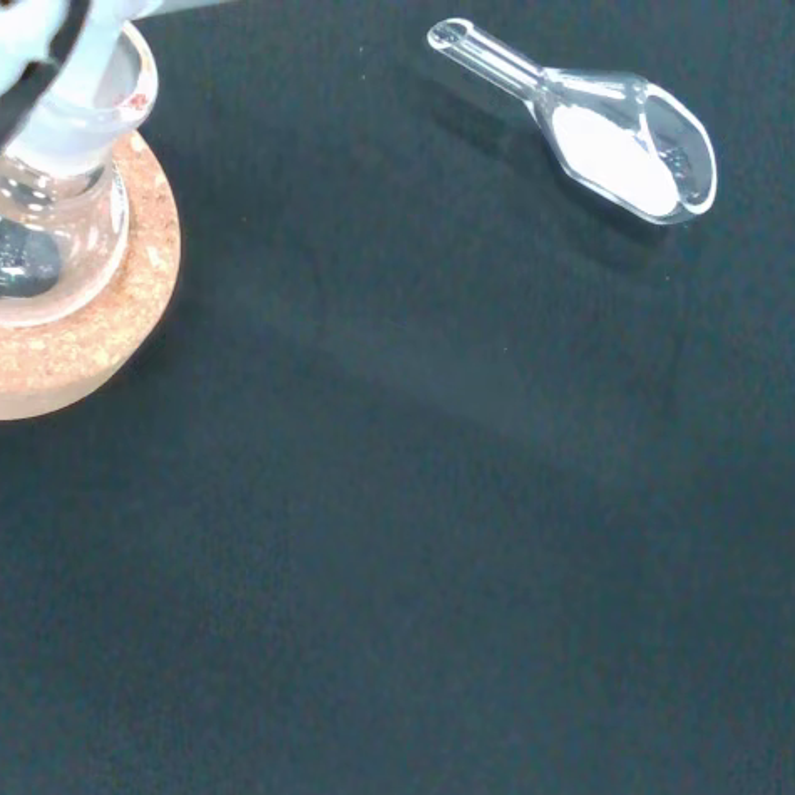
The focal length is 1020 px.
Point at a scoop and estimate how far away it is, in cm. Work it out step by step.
Location: (593, 119)
Opposite edges: (426, 35), (715, 187)
Apparent size = √((715 - 426)² + (187 - 35)²) = 327 px
Physical size ≈ 10.7 cm
Depth = focal length · physical size / apparent size = 1020 · 10.7 / 327 = 33.4 cm
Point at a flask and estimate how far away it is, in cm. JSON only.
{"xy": [15, 245], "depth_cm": 21.5}
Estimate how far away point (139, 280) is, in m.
0.234
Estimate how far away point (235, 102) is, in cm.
28.7
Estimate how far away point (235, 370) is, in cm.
27.0
